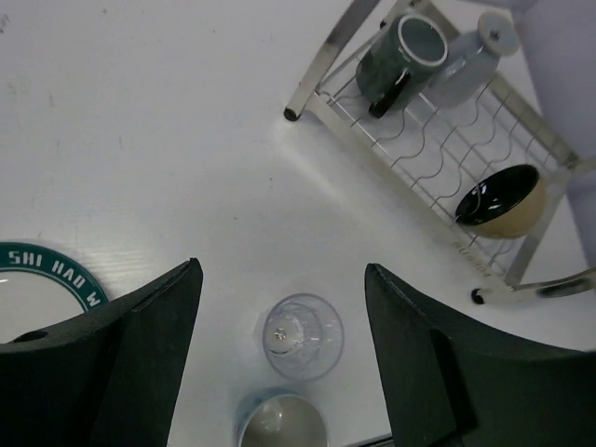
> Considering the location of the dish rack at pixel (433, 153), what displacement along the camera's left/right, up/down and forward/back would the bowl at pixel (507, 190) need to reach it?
left: 8.5 centimetres, up: 5.7 centimetres, forward: 3.9 centimetres
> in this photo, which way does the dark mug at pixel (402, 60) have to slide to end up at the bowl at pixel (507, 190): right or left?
right
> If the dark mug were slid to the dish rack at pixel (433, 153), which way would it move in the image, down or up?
down
